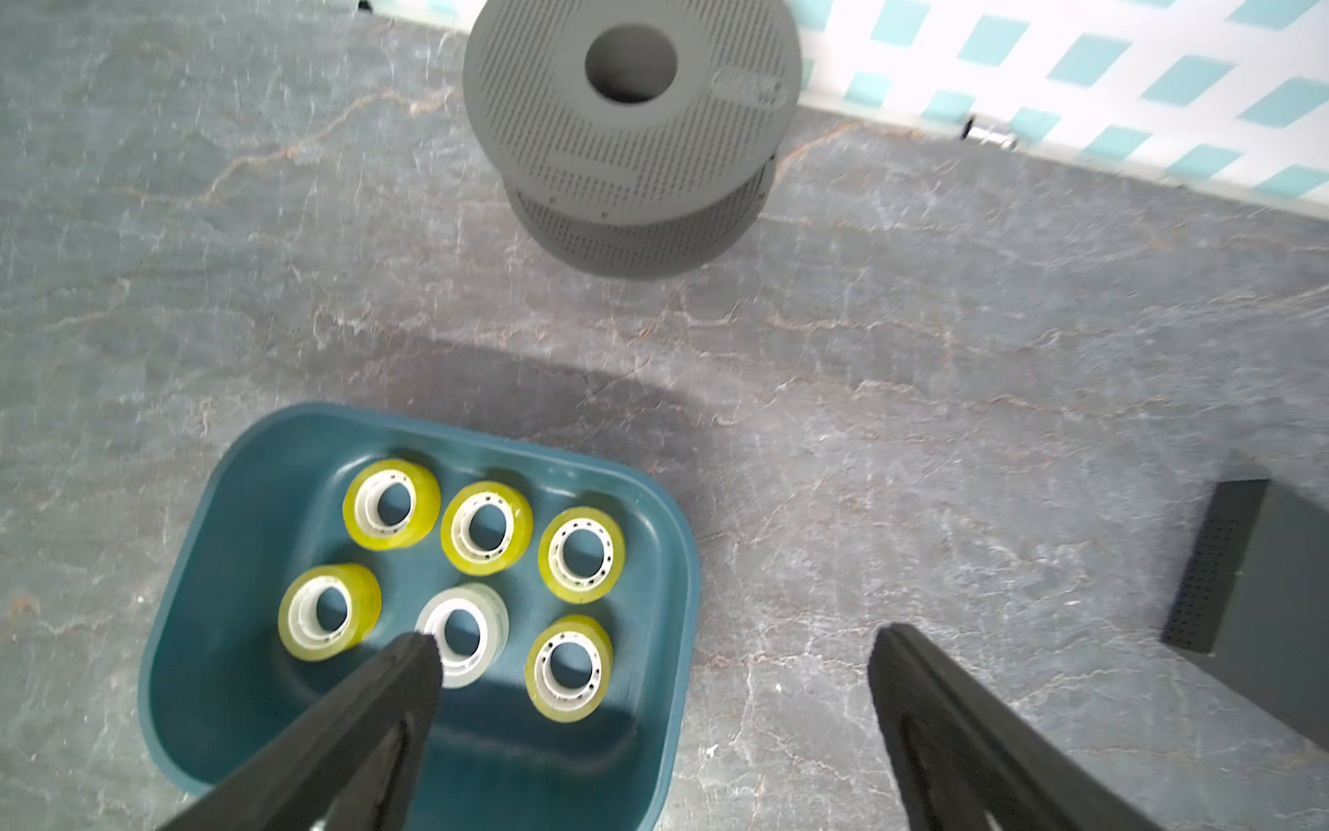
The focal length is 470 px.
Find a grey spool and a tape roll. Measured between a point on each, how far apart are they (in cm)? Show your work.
Grey spool: at (671, 93), depth: about 26.8 cm
Tape roll: at (306, 638), depth: about 25.9 cm
Difference in the image plane: about 35.4 cm
Depth difference = 26.8 - 25.9 = 0.9 cm
Total distance = sqrt(difference in the image plane^2 + depth difference^2) = sqrt(35.4^2 + 0.9^2) = 35.4 cm
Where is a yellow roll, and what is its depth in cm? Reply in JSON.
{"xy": [376, 534], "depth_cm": 26.9}
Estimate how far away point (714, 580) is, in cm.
27.4
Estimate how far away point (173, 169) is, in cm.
34.8
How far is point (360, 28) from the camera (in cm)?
37.1
